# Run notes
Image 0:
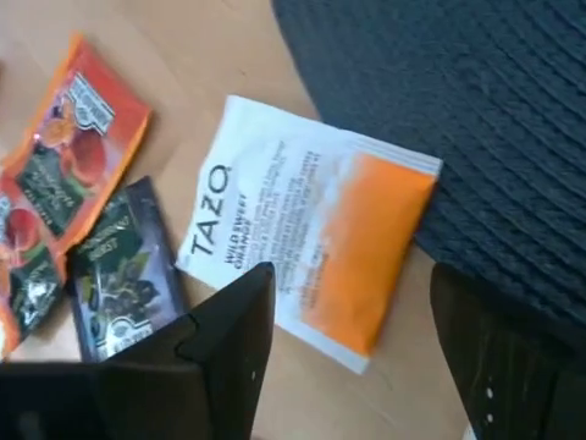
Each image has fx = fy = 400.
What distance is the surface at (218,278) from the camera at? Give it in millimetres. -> 144 millimeters, roughly.
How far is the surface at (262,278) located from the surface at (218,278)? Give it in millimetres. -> Roughly 55 millimeters.
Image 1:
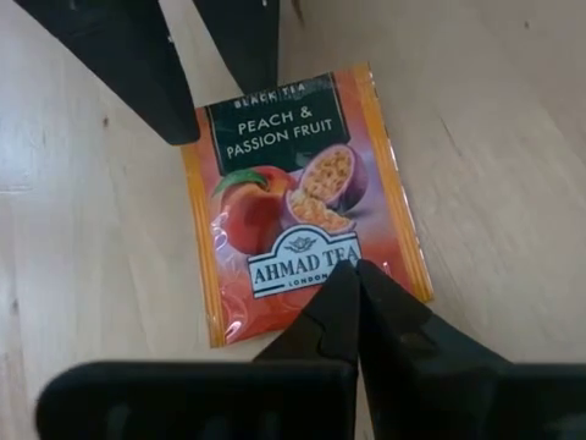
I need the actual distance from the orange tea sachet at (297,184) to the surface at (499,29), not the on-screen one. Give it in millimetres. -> Close to 80 millimeters.
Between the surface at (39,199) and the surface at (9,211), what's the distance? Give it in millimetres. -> Around 15 millimeters, point to point.
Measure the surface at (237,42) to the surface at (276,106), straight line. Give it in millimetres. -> Just about 26 millimeters.
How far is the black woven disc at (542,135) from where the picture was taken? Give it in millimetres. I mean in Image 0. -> Approximately 93 millimeters.
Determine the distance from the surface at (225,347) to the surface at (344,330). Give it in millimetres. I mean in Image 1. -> Approximately 60 millimeters.
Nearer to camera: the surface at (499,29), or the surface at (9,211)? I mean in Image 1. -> It's the surface at (499,29).
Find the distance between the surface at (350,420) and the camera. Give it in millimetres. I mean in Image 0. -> 122 millimeters.
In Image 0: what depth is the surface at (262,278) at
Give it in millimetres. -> The depth is 94 millimeters.
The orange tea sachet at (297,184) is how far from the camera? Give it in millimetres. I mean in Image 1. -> Depth: 118 millimeters.
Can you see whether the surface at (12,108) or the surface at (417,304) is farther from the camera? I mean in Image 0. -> The surface at (12,108) is more distant.
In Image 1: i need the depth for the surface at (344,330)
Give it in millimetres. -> Close to 68 millimeters.
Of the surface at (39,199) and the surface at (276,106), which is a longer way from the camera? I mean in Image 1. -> The surface at (39,199), by depth.
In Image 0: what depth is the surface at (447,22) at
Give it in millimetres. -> Estimated at 105 millimeters.
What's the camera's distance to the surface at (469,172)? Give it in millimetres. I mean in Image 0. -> About 103 millimeters.
